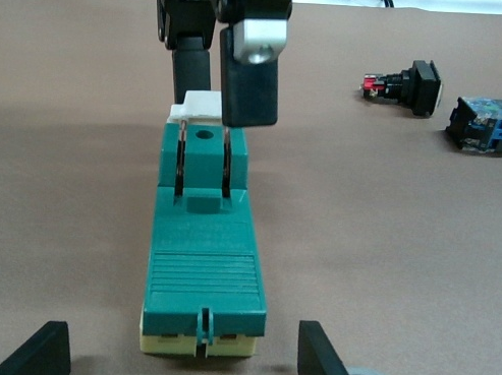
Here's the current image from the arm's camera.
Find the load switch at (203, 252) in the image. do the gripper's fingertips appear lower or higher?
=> lower
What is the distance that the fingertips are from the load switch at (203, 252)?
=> 42 millimeters
